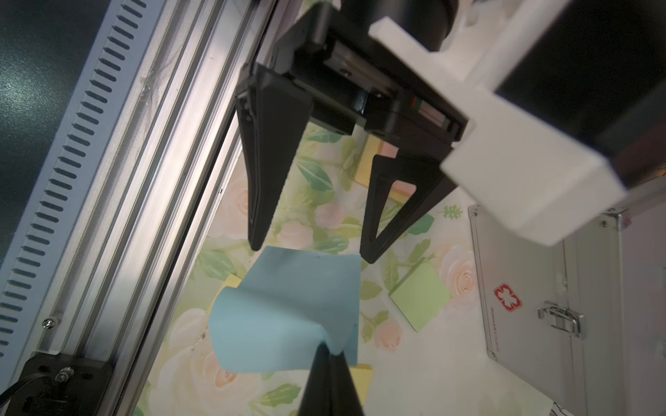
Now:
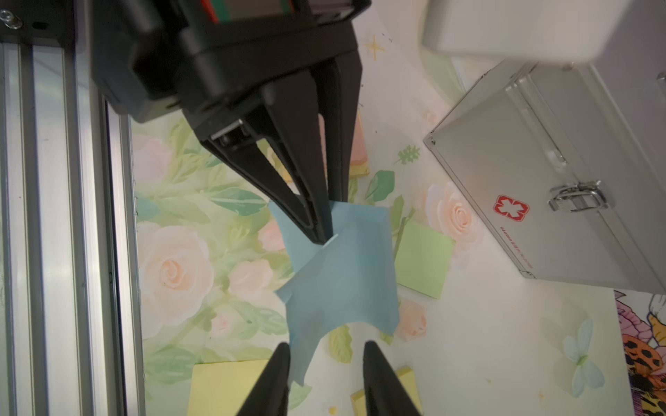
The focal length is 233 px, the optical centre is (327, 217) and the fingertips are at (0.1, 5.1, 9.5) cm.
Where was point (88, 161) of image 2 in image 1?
[229, 89]
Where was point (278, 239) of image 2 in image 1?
[327, 219]
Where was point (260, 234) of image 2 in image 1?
[317, 209]
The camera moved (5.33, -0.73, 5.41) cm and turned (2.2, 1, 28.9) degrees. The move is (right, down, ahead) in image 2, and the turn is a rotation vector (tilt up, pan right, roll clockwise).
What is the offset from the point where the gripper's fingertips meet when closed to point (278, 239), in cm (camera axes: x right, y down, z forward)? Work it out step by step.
Same point in image 1: (327, 219)
Lens distortion: small
Corrected for the turn = (327, 219) rotated by (-2.2, -1, -28.9) degrees = (326, 228)
Disparity in x = 326 - 278 = 48 px
Pixels from centre = 326 - 327 = -1 px
Depth = (focal length * move right - pixels from centre * move ahead) / disparity = (233 * 5.33 - (-1) * 5.41) / 48 = (1241.89 - (-5.41)) / 48 = 1247.3 / 48 = 26.0 cm
Right of the camera: about -5.5 cm
Down from the camera: about 2.3 cm
From the fingertips = (right, down, depth) - fingertips = (-5.5, 2.3, 26.0) - (0.1, 5.1, 9.5) = (-5.6, -2.8, 16.5) cm
Between the fingers? no
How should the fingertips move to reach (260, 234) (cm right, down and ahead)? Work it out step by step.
Same point in image 1: (317, 209)
Lens distortion: small
Corrected for the turn = (317, 209) rotated by (-2.2, -1, -28.9) degrees = (313, 224)
Disparity in x = 313 - 260 = 53 px
Pixels from centre = 313 - 327 = -14 px
Depth = (focal length * move right - pixels from centre * move ahead) / disparity = (233 * 5.33 - (-14) * 5.41) / 53 = (1241.89 - (-75.74)) / 53 = 1317.63 / 53 = 24.9 cm
Right of the camera = (x - centre x) * depth / focal length = (260 - 327) * 24.9 / 233 = -7.2 cm
Down from the camera = (y - centre y) * depth / focal length = (234 - 217) * 24.9 / 233 = 1.8 cm
From the fingertips = (right, down, depth) - fingertips = (-7.2, 1.8, 24.9) - (0.1, 5.1, 9.5) = (-7.3, -3.3, 15.4) cm
Between the fingers? no
